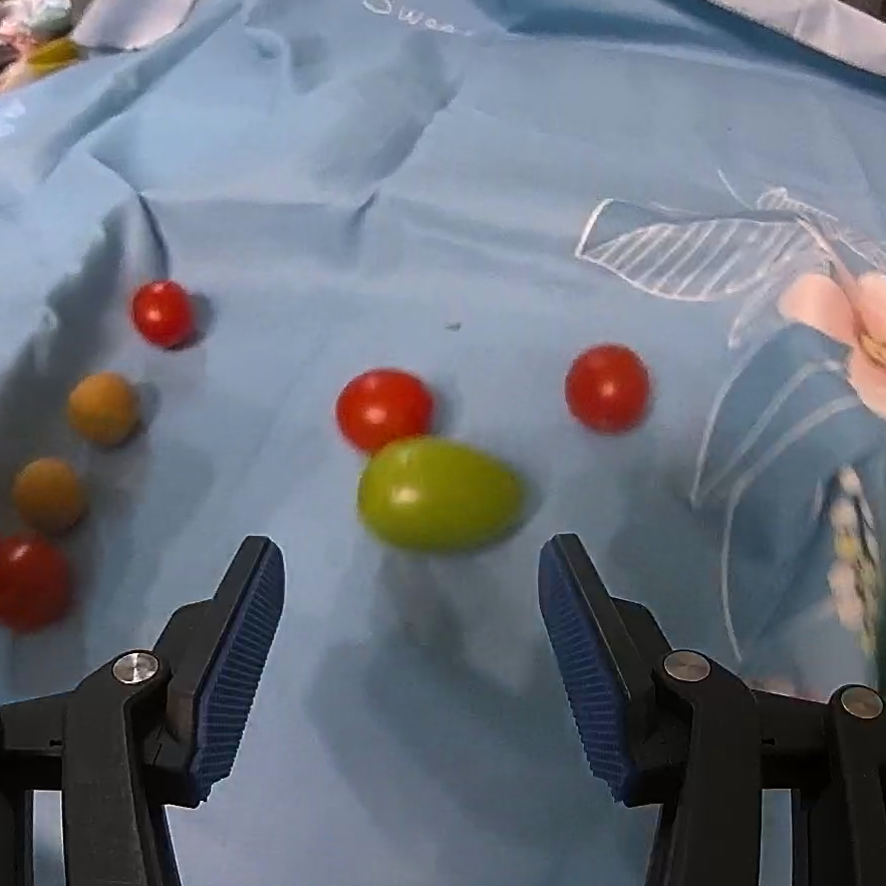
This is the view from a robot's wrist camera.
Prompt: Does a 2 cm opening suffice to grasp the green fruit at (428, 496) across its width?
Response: No

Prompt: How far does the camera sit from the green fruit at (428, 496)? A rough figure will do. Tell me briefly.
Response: Roughly 16 cm.

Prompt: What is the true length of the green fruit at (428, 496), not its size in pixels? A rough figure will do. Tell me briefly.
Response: Roughly 4 cm.

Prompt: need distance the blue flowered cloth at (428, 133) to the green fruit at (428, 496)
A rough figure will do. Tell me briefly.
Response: approx 20 cm

